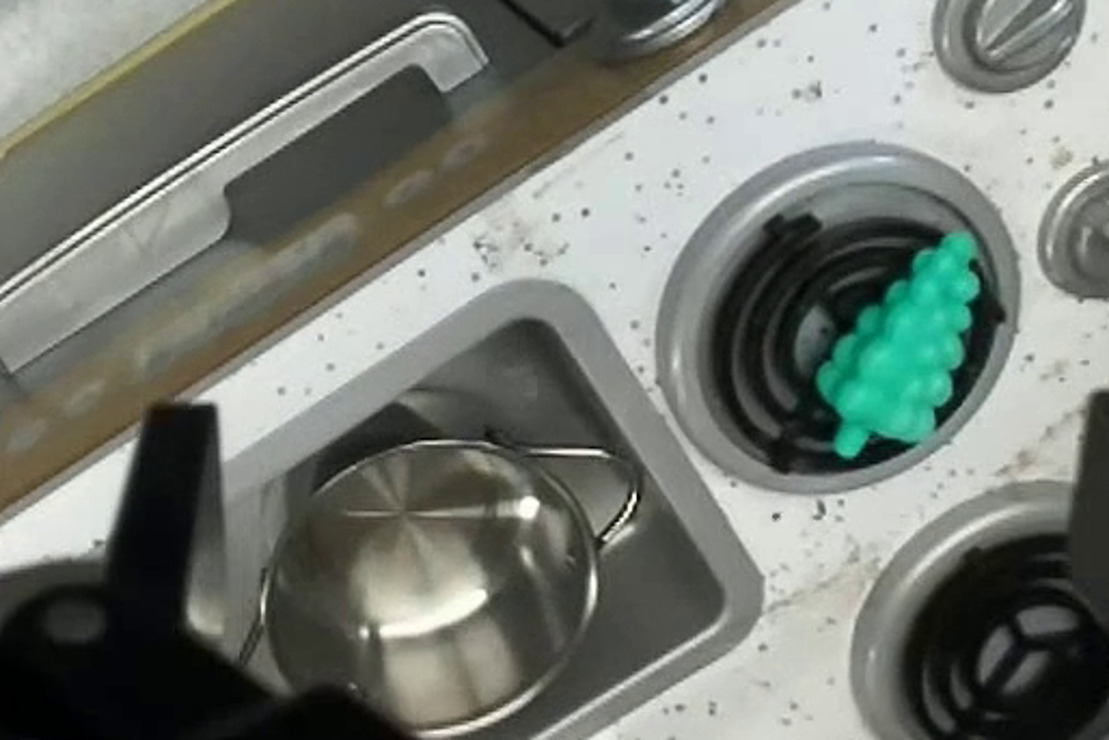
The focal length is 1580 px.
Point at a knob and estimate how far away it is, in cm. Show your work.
Location: (1010, 16)
Edges: (935, 16), (1084, 16)
Size in the image = 1084 - 935 = 149 px
True size ≈ 5.1 cm
Depth = focal length × true size / size in the image = 1580 × 5.1 / 149 = 54.1 cm
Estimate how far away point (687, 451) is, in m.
0.592
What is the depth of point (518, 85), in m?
0.599
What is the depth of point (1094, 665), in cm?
64.7
